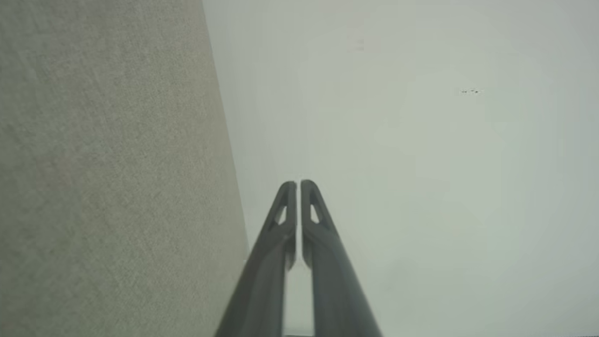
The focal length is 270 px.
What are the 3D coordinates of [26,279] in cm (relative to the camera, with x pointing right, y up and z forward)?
(-13.8, -5.6, 13.0)

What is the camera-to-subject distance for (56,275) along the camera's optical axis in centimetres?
14.5

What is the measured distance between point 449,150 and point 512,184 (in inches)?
8.64

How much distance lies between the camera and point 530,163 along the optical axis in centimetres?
64.0

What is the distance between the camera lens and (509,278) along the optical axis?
32.53 inches

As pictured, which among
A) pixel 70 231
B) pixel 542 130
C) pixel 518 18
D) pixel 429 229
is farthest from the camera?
pixel 429 229

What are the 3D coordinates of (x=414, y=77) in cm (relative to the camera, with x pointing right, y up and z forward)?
(25.6, 20.3, 57.4)

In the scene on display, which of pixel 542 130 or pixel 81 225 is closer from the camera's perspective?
pixel 81 225

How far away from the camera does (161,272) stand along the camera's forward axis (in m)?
0.236

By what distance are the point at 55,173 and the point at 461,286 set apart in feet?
3.530

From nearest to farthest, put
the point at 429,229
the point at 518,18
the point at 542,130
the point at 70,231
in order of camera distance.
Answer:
1. the point at 70,231
2. the point at 518,18
3. the point at 542,130
4. the point at 429,229

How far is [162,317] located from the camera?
9.40 inches

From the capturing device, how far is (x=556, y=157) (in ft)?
2.016

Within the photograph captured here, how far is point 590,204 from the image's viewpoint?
65.7cm

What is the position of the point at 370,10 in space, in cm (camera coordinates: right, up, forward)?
(14.0, 31.3, 51.1)

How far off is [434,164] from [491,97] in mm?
206

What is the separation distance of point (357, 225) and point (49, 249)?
75.4 centimetres

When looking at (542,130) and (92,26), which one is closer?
(92,26)

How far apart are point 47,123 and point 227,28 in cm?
48.6

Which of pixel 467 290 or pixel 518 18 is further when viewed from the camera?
pixel 467 290

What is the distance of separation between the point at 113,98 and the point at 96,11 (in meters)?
0.054

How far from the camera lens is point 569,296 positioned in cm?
83.0

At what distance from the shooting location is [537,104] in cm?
58.1
